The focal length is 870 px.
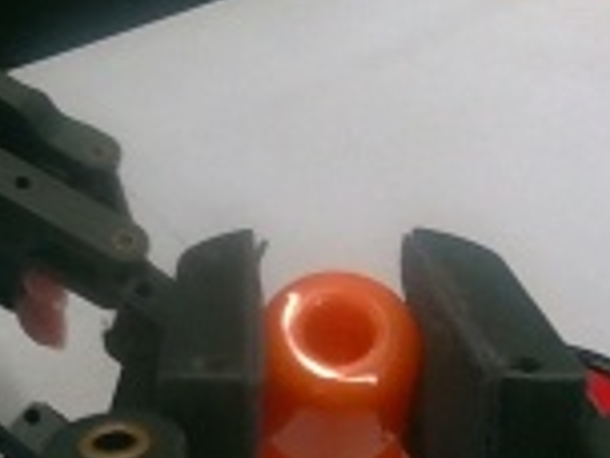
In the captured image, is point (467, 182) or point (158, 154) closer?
point (467, 182)

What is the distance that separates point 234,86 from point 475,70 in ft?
0.392

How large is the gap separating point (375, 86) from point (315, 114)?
0.123ft

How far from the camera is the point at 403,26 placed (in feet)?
1.597

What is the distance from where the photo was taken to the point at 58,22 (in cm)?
71.0

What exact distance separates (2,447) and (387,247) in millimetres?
199

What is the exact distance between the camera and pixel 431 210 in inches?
13.15

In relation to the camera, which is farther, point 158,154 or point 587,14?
point 587,14

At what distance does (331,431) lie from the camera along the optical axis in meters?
0.092

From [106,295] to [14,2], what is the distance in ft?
1.962

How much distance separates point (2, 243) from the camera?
17.0 centimetres

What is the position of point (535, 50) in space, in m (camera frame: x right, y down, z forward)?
(0.114, -0.088, 0.443)

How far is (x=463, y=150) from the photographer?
14.54 inches

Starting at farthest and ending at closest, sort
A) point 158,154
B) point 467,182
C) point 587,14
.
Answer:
point 587,14 > point 158,154 > point 467,182

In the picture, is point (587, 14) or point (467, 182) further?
point (587, 14)

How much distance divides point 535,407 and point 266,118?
0.351 meters

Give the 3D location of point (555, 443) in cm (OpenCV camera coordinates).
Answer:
(2.0, 1.7, 7.1)

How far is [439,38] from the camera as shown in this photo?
0.469 meters

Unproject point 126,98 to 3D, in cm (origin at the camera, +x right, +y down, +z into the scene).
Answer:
(-9.3, -6.7, 44.9)

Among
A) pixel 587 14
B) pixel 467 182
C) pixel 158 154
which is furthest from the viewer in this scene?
pixel 587 14

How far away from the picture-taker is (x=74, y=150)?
172 millimetres

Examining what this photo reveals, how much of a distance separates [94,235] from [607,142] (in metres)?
0.259

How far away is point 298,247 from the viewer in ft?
1.064
